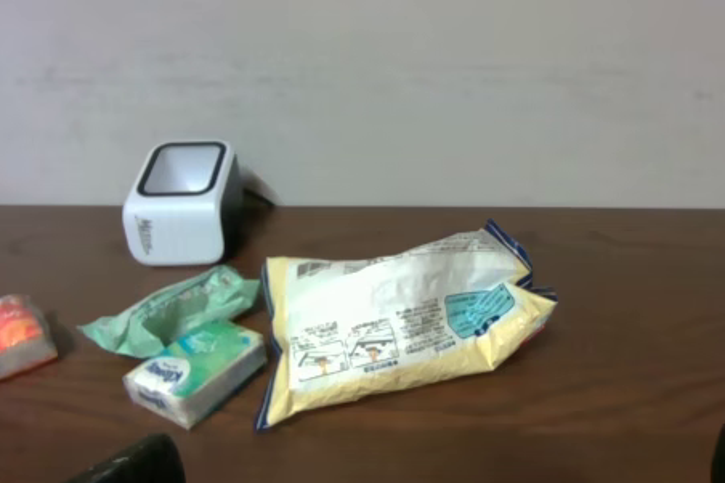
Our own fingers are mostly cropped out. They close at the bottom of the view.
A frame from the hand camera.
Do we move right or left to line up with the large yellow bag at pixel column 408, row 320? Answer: Left.
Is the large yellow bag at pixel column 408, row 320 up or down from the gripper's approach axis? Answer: Down.
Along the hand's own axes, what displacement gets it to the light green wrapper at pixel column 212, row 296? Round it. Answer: Left: 7 inches / down: 4 inches / forward: 11 inches.
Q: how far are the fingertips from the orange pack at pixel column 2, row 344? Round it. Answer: 15 inches.
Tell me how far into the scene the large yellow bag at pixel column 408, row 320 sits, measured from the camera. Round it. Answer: 13 inches.
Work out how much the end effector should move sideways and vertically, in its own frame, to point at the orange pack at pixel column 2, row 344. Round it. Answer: Left: 11 inches / down: 4 inches.
